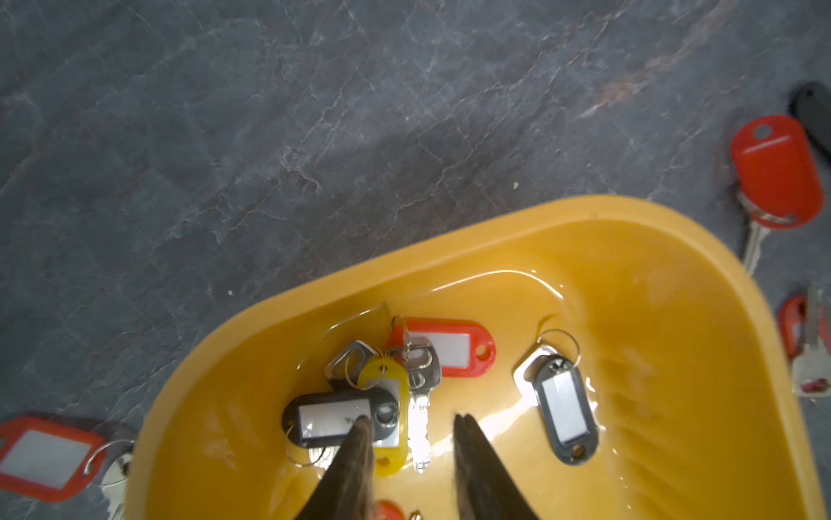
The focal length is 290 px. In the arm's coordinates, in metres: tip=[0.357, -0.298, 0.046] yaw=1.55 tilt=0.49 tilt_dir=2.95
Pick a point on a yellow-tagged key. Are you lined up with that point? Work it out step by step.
Yellow-tagged key: pixel (382, 371)
Going straight down, the gripper lands at: (407, 392)
Error right in the picture: about -0.010 m
Error up in the picture: about 0.008 m
Picture right, in the arm's axes = (cos(yaw), sin(yaw)) = (cos(1.55), sin(1.55)) = (0.021, 1.000)
Picture up, in the arm's axes = (-sin(yaw), cos(yaw)) = (-1.000, 0.021)
Move = error right * picture right + error up * picture up = -0.010 * (0.021, 1.000) + 0.008 * (-1.000, 0.021) = (-0.008, -0.010) m
New position = tip + move = (0.357, -0.298) + (-0.008, -0.010) = (0.349, -0.308) m
Length of the move = sqrt((-0.008)^2 + (-0.010)^2) = 0.013 m
Lined up (within 0.02 m)? 0.013 < 0.02, so yes
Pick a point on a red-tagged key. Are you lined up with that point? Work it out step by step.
Red-tagged key: pixel (463, 343)
Going straight down, the gripper lands at: (407, 392)
Error right in the picture: about 0.025 m
Error up in the picture: about 0.017 m
Picture right, in the arm's axes = (cos(yaw), sin(yaw)) = (cos(1.55), sin(1.55)) = (0.021, 1.000)
Picture up, in the arm's axes = (-sin(yaw), cos(yaw)) = (-1.000, 0.021)
Move = error right * picture right + error up * picture up = 0.025 * (0.021, 1.000) + 0.017 * (-1.000, 0.021) = (-0.016, 0.025) m
New position = tip + move = (0.357, -0.298) + (-0.016, 0.025) = (0.341, -0.273) m
Length of the move = sqrt((-0.016)^2 + 0.025^2) = 0.030 m
Lined up (within 0.02 m)? 0.030 >= 0.02, so no
